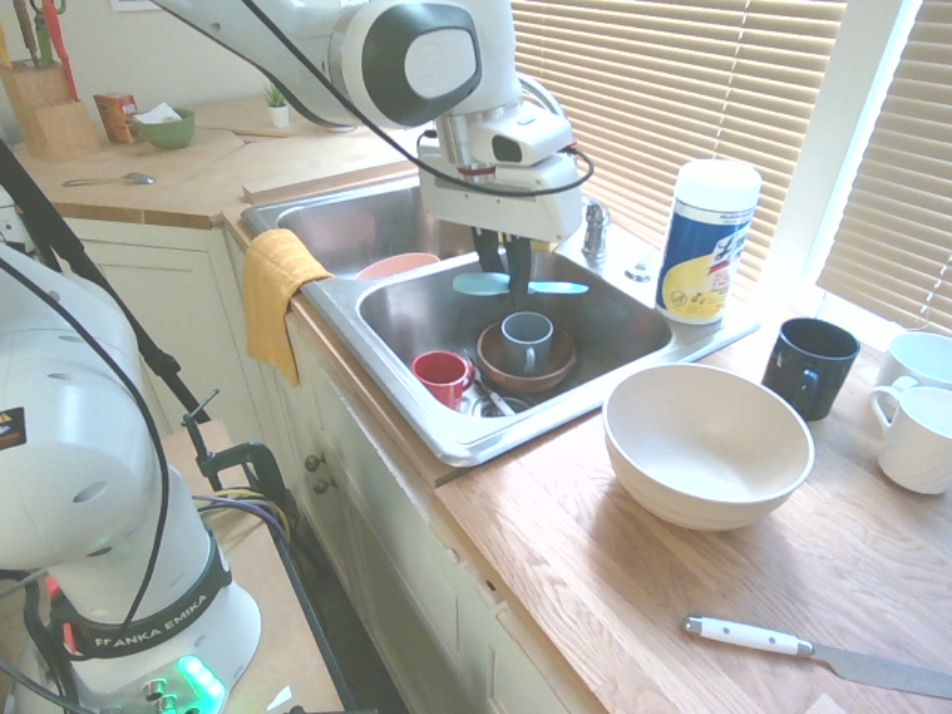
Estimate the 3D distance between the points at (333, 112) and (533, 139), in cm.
17.5
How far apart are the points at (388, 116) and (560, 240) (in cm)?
19.4
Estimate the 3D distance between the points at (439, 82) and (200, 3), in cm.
17.6
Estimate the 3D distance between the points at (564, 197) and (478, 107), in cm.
11.0
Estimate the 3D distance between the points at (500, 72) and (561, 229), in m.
0.147
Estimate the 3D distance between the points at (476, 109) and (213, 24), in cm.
21.5
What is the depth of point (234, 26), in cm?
44.3
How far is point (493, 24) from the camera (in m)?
0.488
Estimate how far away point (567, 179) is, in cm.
54.0
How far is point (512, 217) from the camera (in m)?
0.582
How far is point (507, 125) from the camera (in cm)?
53.4
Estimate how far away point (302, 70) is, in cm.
49.2
